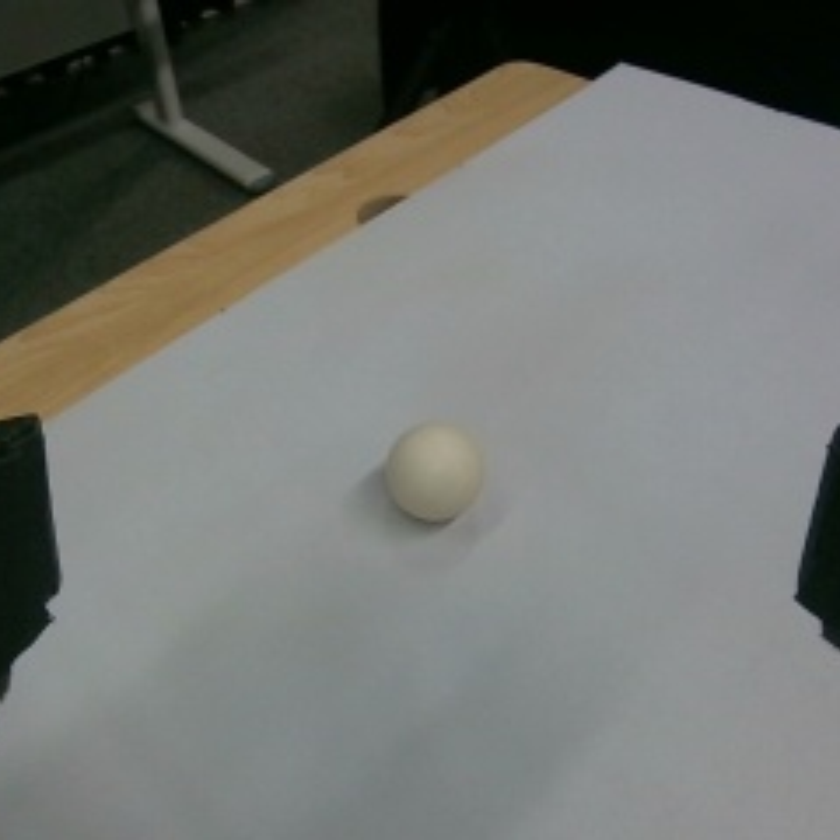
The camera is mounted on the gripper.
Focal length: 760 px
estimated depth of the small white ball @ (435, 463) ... 29.9 centimetres.
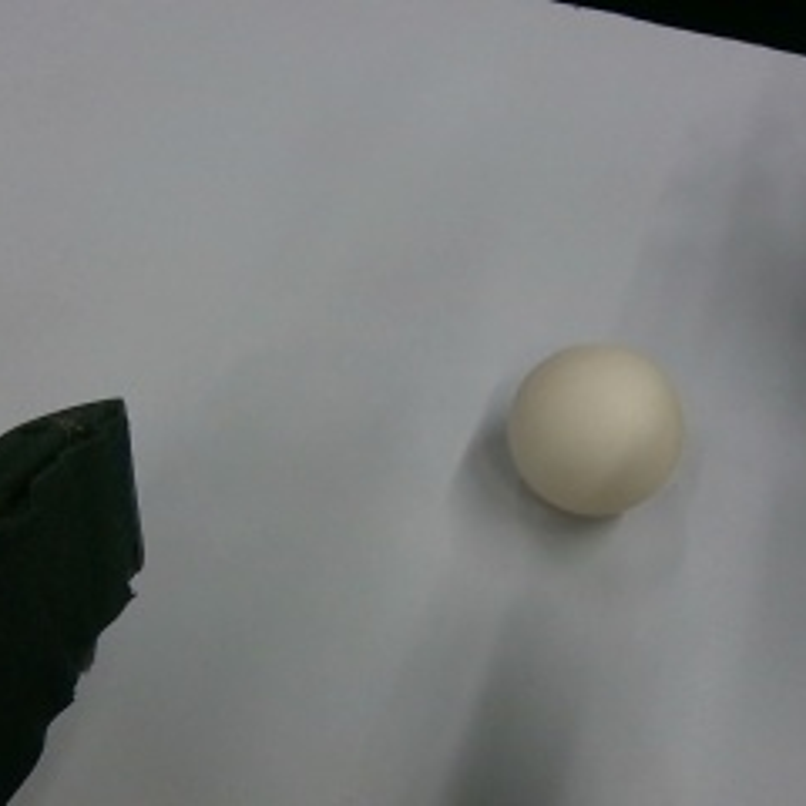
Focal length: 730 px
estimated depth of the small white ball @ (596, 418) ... 15.7 centimetres.
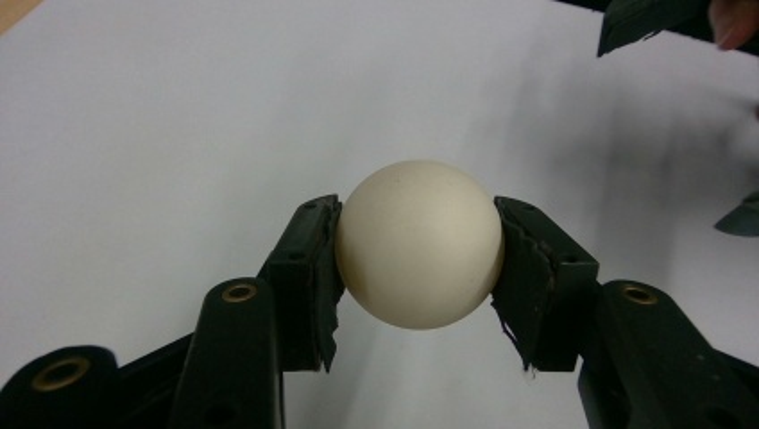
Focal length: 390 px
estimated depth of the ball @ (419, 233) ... 7.2 centimetres.
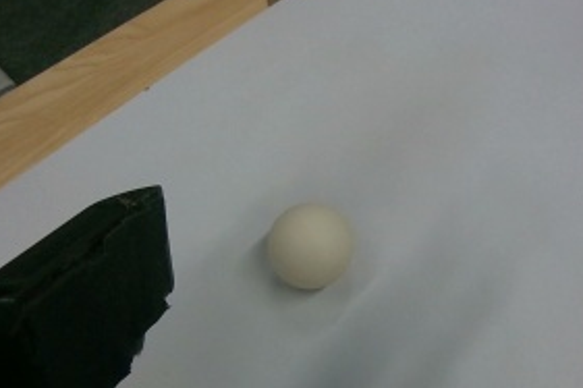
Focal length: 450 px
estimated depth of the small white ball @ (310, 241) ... 19.9 centimetres.
